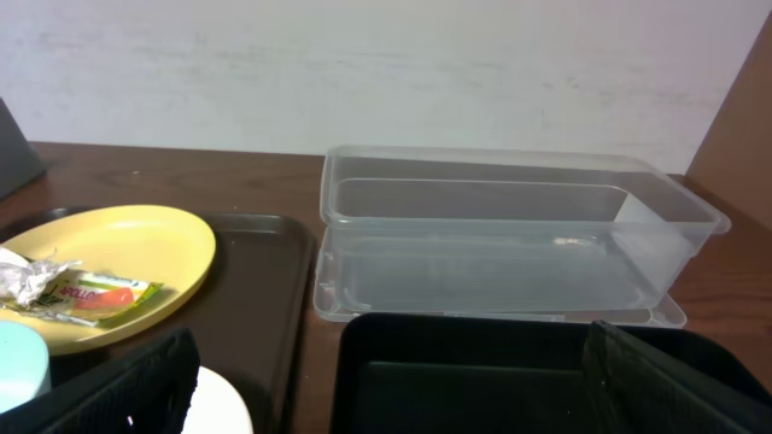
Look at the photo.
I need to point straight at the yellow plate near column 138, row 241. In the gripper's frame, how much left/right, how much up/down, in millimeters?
243 mm left; 112 mm down
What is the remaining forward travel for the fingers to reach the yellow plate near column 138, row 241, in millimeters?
264 mm
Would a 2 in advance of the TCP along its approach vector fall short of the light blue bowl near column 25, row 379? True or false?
True
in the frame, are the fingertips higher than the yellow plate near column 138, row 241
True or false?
False
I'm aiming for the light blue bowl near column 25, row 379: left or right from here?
Left
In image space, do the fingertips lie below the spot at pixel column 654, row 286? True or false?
True
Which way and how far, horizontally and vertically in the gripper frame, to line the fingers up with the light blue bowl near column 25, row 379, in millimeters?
201 mm left; 104 mm down
